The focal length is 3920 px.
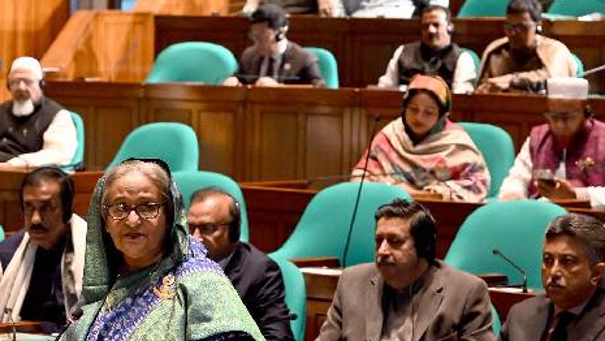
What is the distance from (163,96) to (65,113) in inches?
49.8

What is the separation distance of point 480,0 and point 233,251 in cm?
743

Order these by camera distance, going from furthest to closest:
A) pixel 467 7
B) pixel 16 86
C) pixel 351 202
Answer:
pixel 467 7, pixel 16 86, pixel 351 202

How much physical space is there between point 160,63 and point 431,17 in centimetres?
169

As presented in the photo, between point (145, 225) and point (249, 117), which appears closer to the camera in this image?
point (145, 225)

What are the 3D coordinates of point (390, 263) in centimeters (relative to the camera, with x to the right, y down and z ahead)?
(18, 19, 812)

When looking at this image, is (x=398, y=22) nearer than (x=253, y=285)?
No

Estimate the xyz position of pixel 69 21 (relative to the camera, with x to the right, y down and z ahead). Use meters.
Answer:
(-1.07, -0.68, 17.93)

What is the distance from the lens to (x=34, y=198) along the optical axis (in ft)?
29.9

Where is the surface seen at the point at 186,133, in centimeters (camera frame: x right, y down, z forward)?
(-39, -12, 1304)

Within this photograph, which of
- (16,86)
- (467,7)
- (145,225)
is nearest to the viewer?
(145,225)

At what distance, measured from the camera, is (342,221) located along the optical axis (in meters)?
10.7

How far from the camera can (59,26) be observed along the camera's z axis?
1957cm

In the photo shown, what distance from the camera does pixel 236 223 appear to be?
9.00 meters

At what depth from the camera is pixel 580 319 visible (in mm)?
7667

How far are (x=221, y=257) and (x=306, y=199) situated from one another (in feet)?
10.1

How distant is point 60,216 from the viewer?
9.21 m

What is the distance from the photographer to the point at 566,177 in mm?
11519

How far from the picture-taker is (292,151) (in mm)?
14255

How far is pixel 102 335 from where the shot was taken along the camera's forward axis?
5642 millimetres

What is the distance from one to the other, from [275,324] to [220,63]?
264 inches

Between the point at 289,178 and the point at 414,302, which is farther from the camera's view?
the point at 289,178

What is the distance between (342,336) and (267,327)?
37 centimetres
